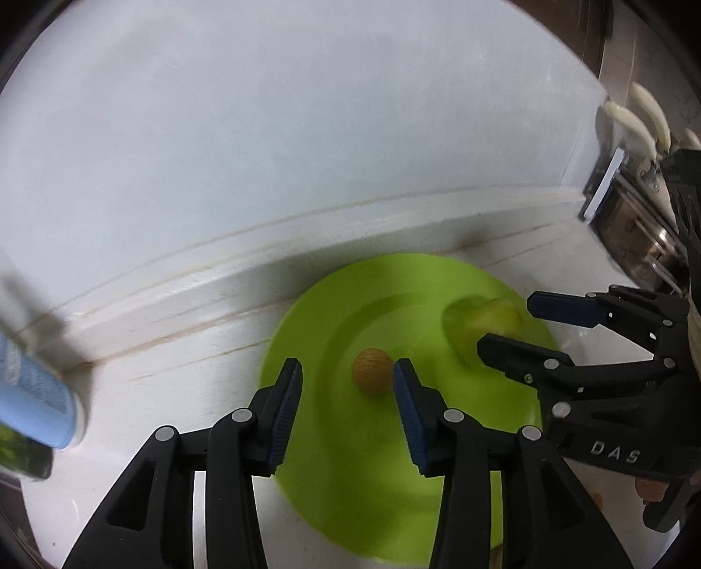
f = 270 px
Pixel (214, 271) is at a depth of 163 millimeters.
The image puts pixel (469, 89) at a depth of 132 millimeters.
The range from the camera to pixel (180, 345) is 175 millimeters.
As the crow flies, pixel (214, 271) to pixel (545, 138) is 338 millimeters.
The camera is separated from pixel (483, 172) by 202 millimeters.
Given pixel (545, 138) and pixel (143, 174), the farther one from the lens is pixel (545, 138).
